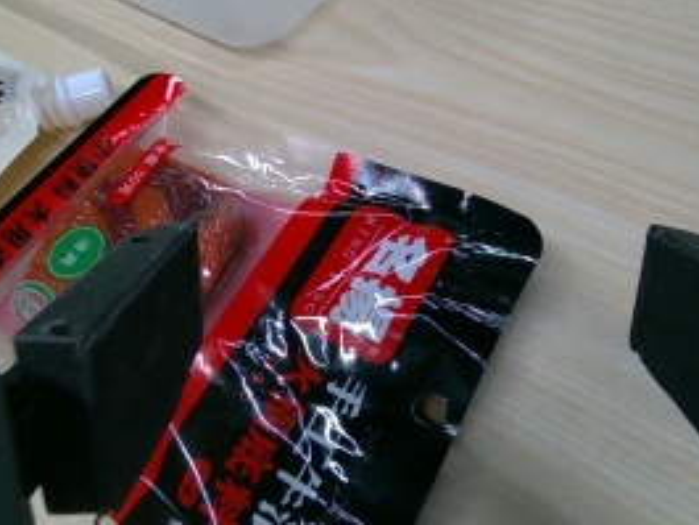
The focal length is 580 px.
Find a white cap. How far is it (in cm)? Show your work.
Location: (75, 101)
Edges: (35, 107), (112, 92)
Apparent span = √((112 − 35)² + (107 − 92)²) = 78 px
Actual span ≈ 2.7 cm
Depth = focal length × actual span / apparent span = 580 × 2.7 / 78 = 20.1 cm
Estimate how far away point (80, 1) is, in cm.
27.3
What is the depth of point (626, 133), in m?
0.193
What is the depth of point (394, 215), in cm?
16.8
